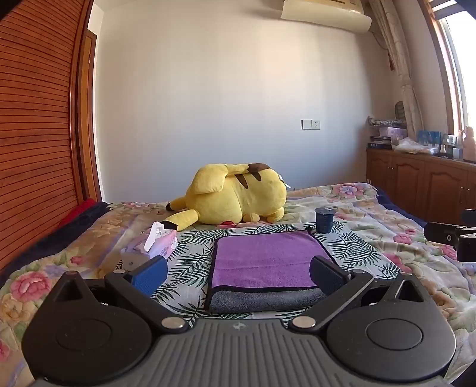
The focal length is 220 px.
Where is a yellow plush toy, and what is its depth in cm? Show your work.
Location: (223, 192)
Edges: (222, 164), (227, 220)
Size in the image = sqrt((227 - 222)^2 + (220 - 164)^2) = 56 px
Real size: about 21.3 cm
Distance from the camera = focal length * real size / size in the image = 220 * 21.3 / 56 = 83.7 cm
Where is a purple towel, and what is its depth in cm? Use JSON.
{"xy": [270, 265], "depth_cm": 48.6}
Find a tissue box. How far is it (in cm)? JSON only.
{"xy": [134, 255], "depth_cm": 45.5}
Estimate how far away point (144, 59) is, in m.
1.488
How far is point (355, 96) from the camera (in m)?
1.677
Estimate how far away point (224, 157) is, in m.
1.797
